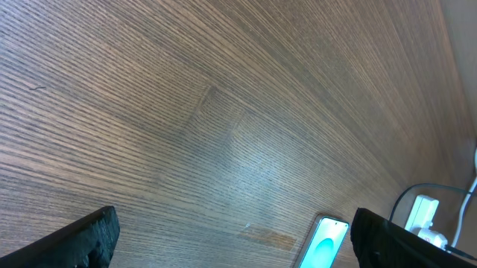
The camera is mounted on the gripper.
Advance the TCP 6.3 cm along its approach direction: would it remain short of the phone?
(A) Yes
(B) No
(A)

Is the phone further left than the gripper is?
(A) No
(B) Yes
(A)

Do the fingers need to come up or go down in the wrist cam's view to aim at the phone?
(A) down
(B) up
(A)

